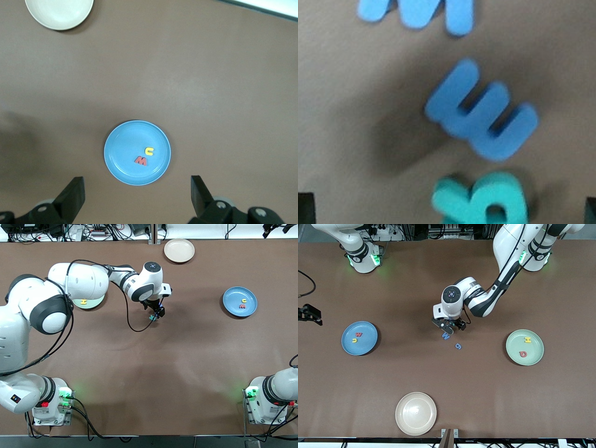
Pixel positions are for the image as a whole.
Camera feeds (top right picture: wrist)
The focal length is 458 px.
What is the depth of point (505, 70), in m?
0.16
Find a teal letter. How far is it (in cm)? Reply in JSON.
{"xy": [479, 211], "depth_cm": 16.8}
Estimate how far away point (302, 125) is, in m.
0.17
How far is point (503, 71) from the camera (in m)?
0.16
